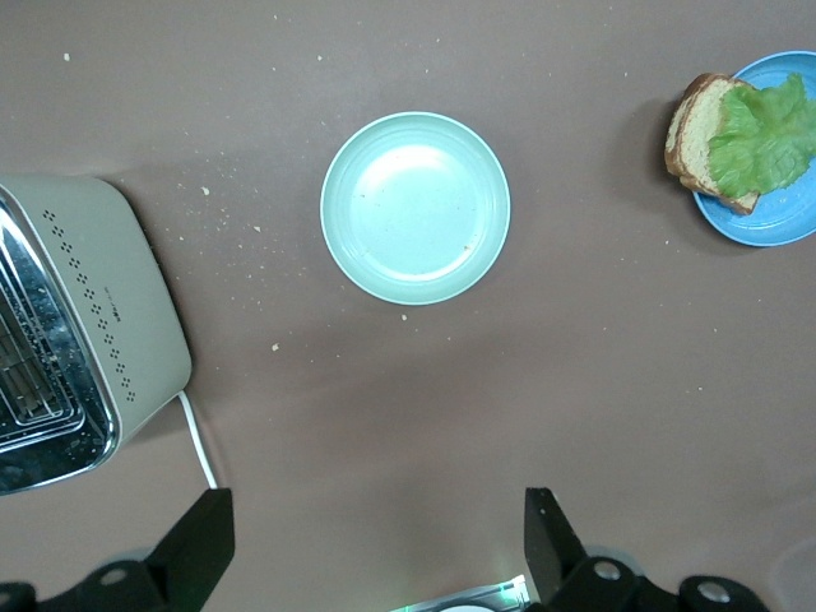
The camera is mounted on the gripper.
gripper close to the plate at pixel 415,200: should it move right or left to back off?

left

Which direction, right or left, gets the plate at pixel 415,200 over to the toaster?

left

To put the toaster at the plate at pixel 415,200, which way in the frame must it move? Answer with up or down.

up

